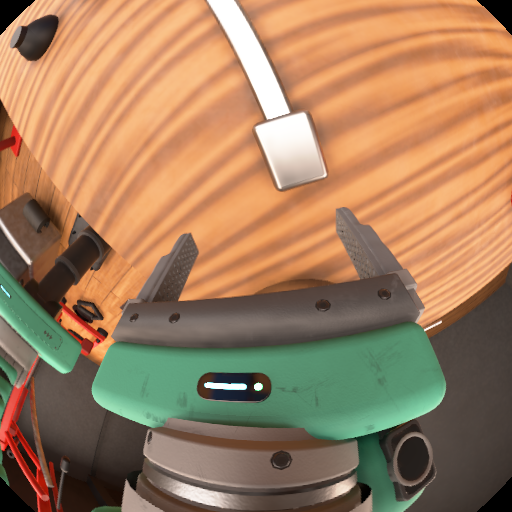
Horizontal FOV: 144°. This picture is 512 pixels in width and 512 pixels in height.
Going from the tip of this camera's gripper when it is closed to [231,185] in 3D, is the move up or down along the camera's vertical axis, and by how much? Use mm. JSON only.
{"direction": "up", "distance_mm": 71}

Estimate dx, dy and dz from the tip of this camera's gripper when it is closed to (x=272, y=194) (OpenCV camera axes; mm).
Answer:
(16, -60, 102)

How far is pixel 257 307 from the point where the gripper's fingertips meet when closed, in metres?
0.095

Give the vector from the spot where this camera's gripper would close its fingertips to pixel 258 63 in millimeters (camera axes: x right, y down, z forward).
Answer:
(-2, -182, -6)

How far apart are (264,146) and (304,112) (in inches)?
2.33

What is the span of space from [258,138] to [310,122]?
0.060 metres

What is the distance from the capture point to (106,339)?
8.448ft

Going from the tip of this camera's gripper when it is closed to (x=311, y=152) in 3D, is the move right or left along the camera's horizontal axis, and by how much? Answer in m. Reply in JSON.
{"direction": "right", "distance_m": 0.056}

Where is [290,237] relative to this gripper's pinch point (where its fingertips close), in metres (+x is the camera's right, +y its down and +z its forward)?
(0.045, -0.008, 0.139)

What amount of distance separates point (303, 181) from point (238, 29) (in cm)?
19.9

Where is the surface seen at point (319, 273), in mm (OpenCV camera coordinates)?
(106, 29, 329)

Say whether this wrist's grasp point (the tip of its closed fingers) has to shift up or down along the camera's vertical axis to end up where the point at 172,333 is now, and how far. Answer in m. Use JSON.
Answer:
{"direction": "down", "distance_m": 0.045}

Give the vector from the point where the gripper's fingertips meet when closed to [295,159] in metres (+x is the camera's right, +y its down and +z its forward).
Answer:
(0.039, -0.088, 0.055)

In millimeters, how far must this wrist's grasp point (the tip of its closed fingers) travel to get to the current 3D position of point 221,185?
131

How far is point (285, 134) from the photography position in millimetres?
190

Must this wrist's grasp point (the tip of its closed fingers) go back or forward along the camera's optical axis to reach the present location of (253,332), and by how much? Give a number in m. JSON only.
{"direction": "back", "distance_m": 0.096}

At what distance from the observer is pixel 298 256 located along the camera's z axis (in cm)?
31.0

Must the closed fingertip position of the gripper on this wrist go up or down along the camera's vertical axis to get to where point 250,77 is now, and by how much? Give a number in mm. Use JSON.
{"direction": "up", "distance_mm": 169}

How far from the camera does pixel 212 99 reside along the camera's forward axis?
0.183 m

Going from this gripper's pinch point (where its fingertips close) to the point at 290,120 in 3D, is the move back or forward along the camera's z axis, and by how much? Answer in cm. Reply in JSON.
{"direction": "forward", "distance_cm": 2.9}
